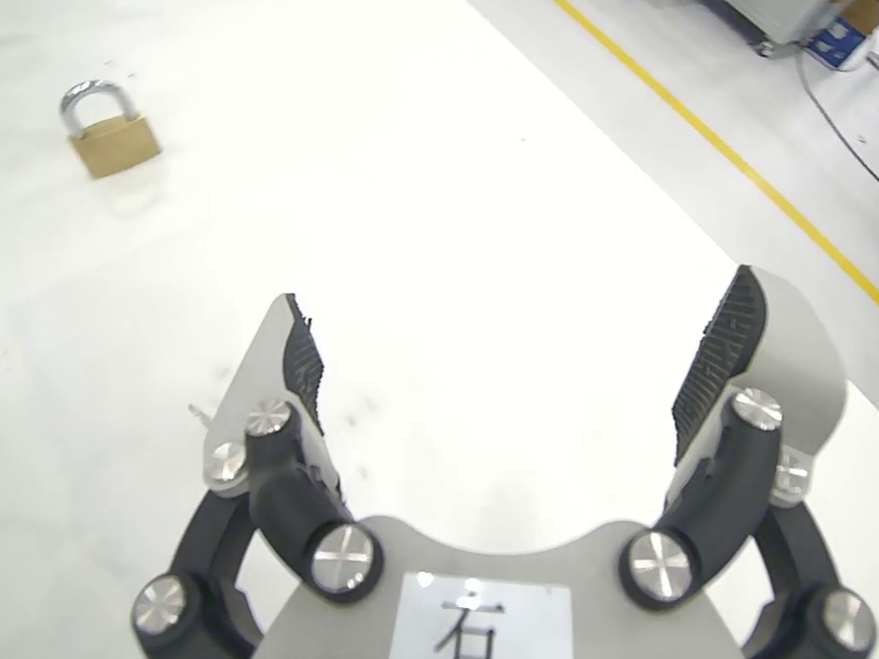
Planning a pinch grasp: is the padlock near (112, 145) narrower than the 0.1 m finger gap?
yes

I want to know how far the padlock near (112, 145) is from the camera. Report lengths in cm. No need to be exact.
25

